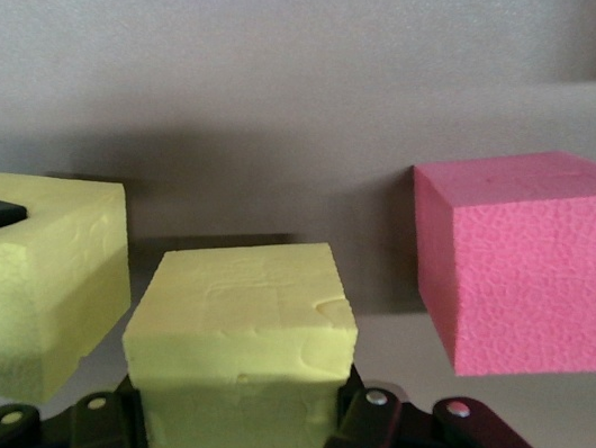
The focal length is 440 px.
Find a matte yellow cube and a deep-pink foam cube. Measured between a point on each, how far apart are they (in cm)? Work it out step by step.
Matte yellow cube: at (241, 334), depth ≈ 10.8 cm
Deep-pink foam cube: at (525, 238), depth ≈ 12.5 cm
Difference in the image plane ≈ 8.4 cm
Depth difference = 12.5 - 10.8 = 1.7 cm
Total distance = √(difference in the image plane² + depth difference²) = √(8.4² + 1.7²) = 8.6 cm
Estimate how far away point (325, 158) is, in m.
0.186
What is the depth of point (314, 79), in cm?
17.7
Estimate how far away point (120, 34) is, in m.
0.182
